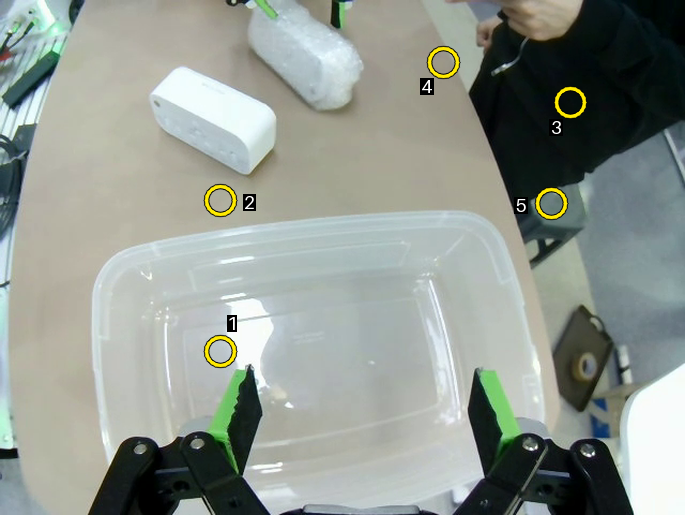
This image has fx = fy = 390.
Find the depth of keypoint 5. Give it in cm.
Estimated at 108.3 centimeters.
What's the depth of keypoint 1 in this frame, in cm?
That's 34.2 centimeters.
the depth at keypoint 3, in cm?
That's 49.8 centimeters.
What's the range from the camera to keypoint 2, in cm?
Somewhere near 38.8 centimeters.
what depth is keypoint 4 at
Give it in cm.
It's about 51.6 centimeters away.
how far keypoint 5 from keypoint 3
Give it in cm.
Looks like 65.7 centimeters.
